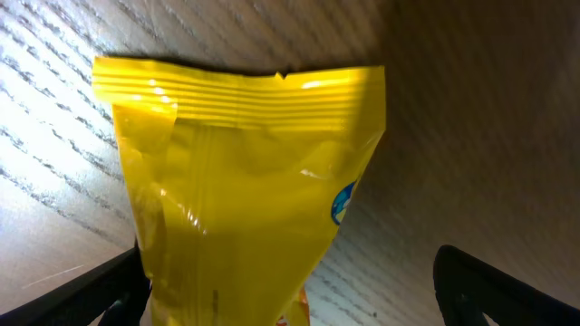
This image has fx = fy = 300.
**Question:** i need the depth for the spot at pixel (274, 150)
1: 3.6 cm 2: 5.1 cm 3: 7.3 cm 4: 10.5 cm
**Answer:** 3

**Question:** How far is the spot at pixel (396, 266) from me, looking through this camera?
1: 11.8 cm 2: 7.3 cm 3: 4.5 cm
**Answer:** 1

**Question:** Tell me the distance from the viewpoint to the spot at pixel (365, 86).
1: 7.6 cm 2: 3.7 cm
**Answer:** 1

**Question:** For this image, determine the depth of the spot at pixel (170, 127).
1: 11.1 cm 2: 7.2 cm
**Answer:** 2

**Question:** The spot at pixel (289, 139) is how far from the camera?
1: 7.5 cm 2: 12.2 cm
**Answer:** 1

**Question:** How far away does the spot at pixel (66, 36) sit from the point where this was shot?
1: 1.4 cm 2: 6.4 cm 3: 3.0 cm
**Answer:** 2

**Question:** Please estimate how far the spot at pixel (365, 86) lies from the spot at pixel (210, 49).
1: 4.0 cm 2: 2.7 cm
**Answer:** 1

